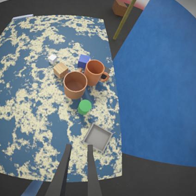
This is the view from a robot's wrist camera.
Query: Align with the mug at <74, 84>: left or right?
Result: left
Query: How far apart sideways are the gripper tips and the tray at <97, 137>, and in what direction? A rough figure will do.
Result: 5 cm right
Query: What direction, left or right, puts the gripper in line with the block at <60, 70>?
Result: left
